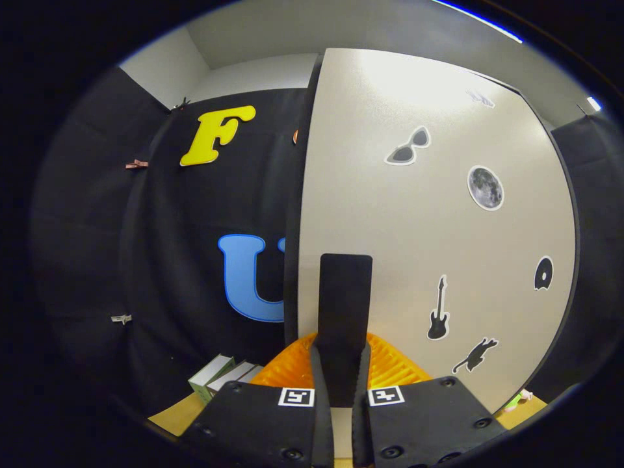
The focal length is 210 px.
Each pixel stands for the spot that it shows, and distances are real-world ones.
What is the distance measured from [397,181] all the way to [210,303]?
2.075ft

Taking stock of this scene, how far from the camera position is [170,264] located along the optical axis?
0.59m

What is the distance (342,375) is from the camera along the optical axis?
10.0cm

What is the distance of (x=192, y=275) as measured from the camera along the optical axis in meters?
0.58

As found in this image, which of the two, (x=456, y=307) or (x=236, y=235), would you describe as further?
(x=236, y=235)

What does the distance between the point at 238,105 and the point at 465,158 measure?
35.24 inches

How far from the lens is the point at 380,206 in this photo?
0.14 meters

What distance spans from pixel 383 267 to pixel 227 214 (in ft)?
1.89

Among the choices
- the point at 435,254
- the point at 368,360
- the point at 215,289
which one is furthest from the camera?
the point at 215,289

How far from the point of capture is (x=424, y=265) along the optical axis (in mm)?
130

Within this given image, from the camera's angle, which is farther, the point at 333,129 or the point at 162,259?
the point at 162,259

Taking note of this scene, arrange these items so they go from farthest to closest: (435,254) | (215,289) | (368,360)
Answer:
(215,289) > (435,254) > (368,360)

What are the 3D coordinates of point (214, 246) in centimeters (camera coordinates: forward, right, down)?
(59.7, -29.5, 4.0)

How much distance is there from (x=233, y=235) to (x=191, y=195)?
241 mm

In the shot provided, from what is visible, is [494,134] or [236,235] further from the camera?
[236,235]

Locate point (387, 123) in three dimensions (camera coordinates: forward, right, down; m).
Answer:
(0.145, 0.058, -0.106)

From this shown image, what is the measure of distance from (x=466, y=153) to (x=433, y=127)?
0.04 m

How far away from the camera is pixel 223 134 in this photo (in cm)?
66.4

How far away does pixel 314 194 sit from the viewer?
14.6 cm

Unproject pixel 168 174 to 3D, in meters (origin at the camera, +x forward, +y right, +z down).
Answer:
(0.659, -0.569, -0.266)

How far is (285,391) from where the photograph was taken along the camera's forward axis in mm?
61

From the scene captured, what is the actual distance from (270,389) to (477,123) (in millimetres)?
277

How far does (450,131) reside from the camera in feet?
0.45
